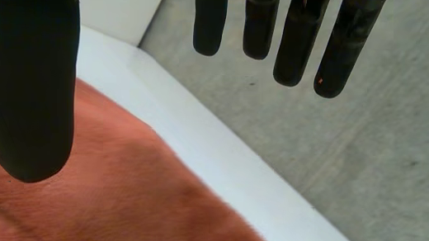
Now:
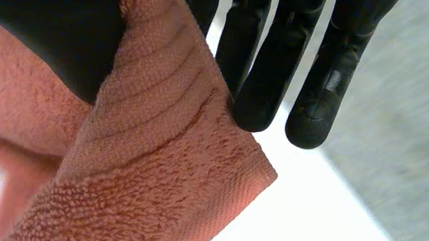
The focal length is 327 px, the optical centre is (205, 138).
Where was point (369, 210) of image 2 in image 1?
out of view
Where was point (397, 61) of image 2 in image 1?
out of view
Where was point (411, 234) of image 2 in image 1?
out of view
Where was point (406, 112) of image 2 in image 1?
out of view
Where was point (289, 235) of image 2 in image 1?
out of view
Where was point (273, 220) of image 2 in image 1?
out of view
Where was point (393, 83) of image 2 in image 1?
out of view
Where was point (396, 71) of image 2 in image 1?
out of view
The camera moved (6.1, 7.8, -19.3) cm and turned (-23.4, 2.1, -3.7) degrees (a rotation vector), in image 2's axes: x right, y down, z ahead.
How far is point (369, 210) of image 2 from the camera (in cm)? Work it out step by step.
Match in image 1: out of view, so can't triangulate
Depth: about 66.1 cm
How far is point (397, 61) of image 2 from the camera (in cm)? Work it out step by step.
Match in image 1: out of view, so can't triangulate
Depth: about 58.3 cm
